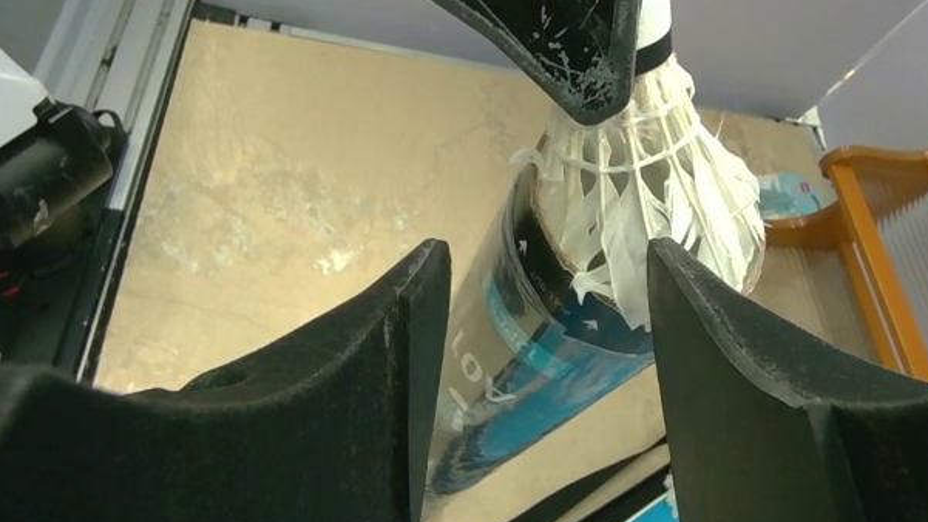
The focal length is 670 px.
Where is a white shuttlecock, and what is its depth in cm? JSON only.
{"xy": [641, 181], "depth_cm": 14.9}
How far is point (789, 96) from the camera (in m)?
0.86
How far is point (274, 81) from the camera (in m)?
0.61
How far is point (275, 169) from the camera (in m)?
0.57
